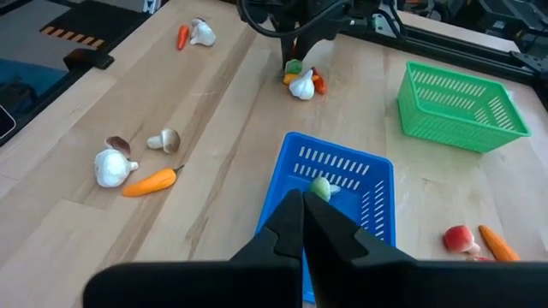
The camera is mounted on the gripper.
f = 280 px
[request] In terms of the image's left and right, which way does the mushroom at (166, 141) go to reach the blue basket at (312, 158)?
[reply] right
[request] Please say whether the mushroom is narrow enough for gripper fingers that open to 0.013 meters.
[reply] no
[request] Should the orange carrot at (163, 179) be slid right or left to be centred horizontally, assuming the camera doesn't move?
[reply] right
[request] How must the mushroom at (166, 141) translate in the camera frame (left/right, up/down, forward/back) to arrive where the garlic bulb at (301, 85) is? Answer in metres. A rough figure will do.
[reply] 0.15 to the right, 0.08 up and 0.09 forward
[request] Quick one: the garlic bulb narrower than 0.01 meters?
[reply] no
